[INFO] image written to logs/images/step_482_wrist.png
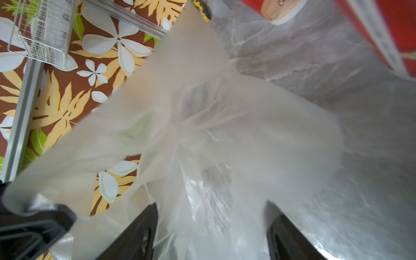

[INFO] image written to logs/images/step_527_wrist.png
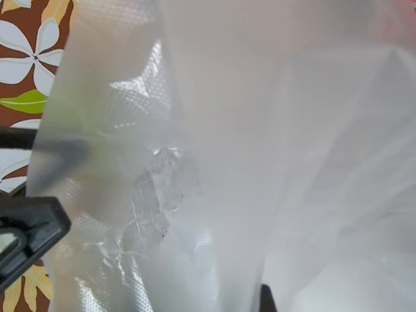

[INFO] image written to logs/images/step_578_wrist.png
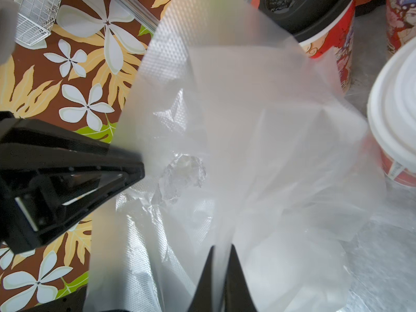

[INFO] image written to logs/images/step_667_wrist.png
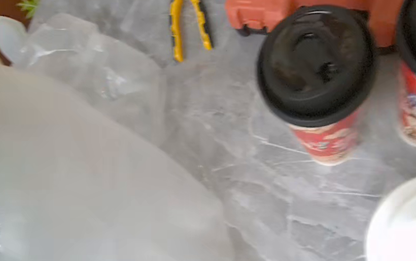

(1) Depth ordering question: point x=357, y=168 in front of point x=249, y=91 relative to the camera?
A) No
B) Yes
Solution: B) Yes
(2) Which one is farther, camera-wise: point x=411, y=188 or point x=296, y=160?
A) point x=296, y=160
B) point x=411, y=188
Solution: A) point x=296, y=160
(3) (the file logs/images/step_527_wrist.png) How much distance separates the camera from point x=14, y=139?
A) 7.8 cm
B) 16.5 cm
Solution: B) 16.5 cm
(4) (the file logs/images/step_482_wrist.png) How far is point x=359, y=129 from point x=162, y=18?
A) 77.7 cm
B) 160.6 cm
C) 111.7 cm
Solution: A) 77.7 cm
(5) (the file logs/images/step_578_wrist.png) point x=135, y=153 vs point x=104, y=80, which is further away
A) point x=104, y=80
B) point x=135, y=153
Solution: A) point x=104, y=80
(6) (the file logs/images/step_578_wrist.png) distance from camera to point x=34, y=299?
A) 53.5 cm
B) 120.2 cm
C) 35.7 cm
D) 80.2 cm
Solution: A) 53.5 cm
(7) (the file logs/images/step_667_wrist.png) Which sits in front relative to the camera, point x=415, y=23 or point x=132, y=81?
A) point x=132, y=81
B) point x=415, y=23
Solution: B) point x=415, y=23
